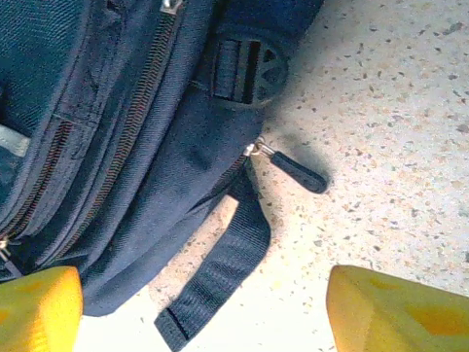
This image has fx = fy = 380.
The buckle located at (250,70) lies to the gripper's right.
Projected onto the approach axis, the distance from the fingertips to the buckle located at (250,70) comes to 88 mm.
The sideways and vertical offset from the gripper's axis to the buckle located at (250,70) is 20 mm right and 30 mm up.
